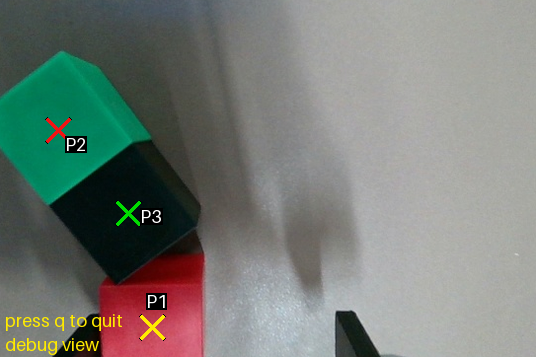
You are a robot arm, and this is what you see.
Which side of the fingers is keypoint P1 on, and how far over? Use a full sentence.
The left/right gap between the gripper fingers and keypoint P1 measures 2.2 cm left.

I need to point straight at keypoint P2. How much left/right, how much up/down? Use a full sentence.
Depth aside, aligning with keypoint P2 needs a move of 4.8 cm left and 8.0 cm up.

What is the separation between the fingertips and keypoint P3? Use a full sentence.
Distance from the claw tips to keypoint P3 is estimated at 7.0 cm.

